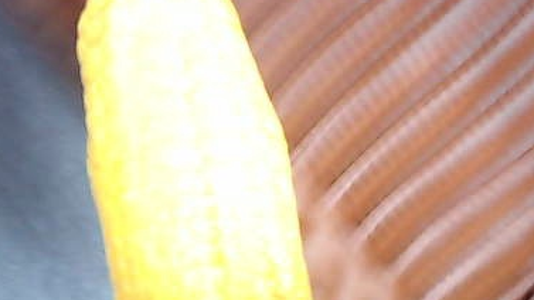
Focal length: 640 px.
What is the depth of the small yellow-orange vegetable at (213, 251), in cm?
11.2
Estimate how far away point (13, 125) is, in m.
0.346
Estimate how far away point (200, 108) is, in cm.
10.8
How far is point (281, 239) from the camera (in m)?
0.111
